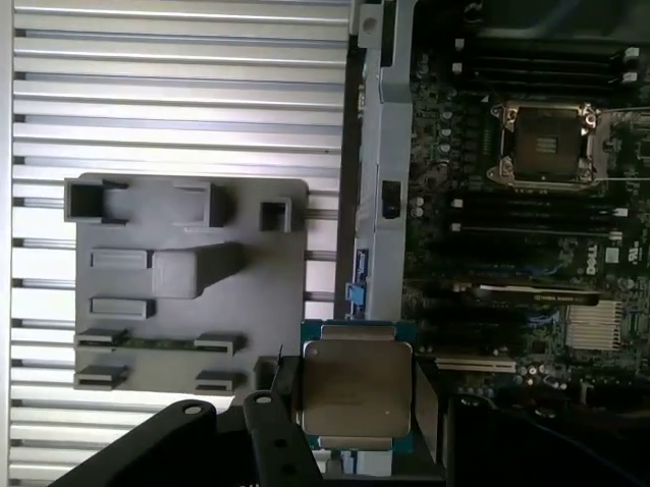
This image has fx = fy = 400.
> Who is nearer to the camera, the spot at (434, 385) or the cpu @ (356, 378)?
The spot at (434, 385)
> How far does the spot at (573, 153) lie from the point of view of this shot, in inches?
13.9 inches
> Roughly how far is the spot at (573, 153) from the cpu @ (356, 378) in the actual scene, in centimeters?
31.6 centimeters
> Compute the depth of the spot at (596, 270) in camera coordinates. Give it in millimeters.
361 millimeters
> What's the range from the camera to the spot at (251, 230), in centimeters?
37.8 centimeters
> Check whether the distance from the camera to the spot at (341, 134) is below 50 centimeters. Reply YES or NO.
YES
